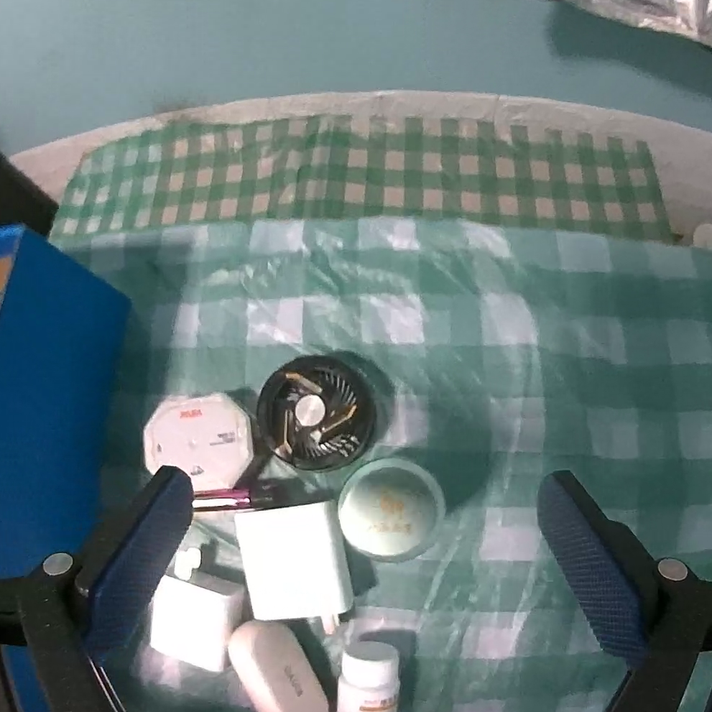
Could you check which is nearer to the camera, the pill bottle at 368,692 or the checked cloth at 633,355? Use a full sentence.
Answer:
In the depth comparison of the pill bottle at 368,692 and the checked cloth at 633,355, the closer one is the pill bottle.
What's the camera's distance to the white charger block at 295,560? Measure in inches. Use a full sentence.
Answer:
The distance between the lens and the white charger block at 295,560 is 7.8in.
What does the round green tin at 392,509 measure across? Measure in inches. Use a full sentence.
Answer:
The breadth of the round green tin at 392,509 is about 1.6in.
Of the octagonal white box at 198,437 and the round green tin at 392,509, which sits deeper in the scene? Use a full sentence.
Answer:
Between the octagonal white box at 198,437 and the round green tin at 392,509, the more distant from the lens is the octagonal white box.
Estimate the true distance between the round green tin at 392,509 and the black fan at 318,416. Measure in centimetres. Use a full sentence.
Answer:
The Euclidean distance from the round green tin at 392,509 to the black fan at 318,416 measures 6.6cm.
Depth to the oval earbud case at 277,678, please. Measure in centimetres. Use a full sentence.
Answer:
In this image, the depth of the oval earbud case at 277,678 is roughly 17.8cm.
